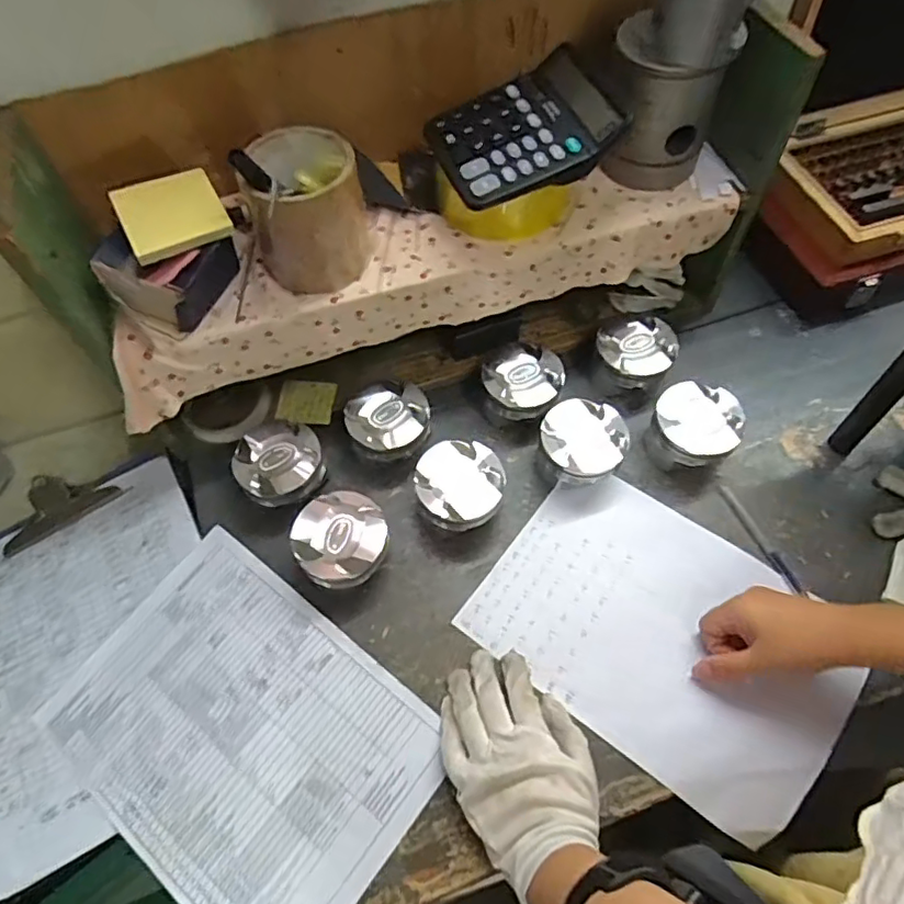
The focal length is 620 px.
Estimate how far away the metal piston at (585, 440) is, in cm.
58.7
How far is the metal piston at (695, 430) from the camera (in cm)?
59.6
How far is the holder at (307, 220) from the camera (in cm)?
49.4
